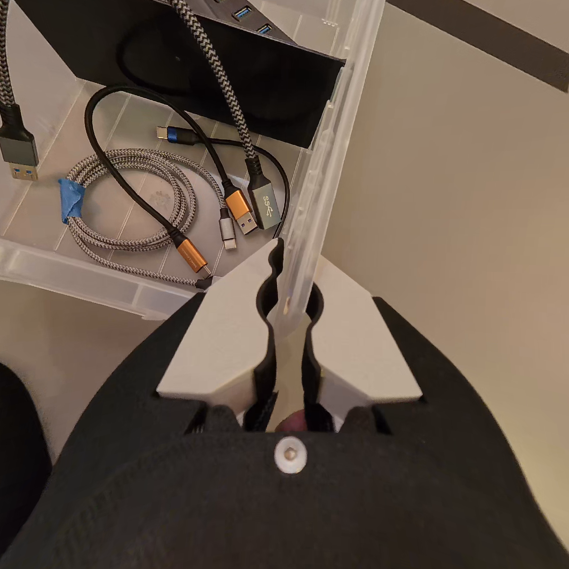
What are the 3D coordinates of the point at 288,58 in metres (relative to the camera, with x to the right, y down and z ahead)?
(0.002, -0.115, 0.131)

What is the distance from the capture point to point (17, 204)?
0.608ft

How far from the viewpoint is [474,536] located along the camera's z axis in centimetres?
4.2

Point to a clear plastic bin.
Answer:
[333,143]

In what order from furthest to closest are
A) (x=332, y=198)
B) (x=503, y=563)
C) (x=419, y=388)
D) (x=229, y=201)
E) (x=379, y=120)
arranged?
(x=379, y=120) > (x=229, y=201) > (x=332, y=198) > (x=419, y=388) > (x=503, y=563)

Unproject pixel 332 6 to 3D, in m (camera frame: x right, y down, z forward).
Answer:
(0.044, -0.255, 0.232)

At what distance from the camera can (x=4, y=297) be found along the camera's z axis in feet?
0.58

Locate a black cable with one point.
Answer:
[125, 178]

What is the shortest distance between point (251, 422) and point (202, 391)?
12.6 centimetres

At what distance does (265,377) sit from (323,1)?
1.075 feet

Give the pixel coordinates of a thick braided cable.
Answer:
(205, 43)

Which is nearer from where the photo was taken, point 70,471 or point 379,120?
point 70,471

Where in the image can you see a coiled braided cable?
(184, 198)

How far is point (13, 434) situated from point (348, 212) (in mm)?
246

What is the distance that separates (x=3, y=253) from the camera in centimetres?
13.9

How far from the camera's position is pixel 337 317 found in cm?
8.6

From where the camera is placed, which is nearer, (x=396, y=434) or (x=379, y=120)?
(x=396, y=434)

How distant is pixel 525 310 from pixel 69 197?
0.34 m

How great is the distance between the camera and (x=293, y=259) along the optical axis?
0.12 m

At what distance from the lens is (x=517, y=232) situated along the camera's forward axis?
0.21 meters

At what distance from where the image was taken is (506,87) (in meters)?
0.23
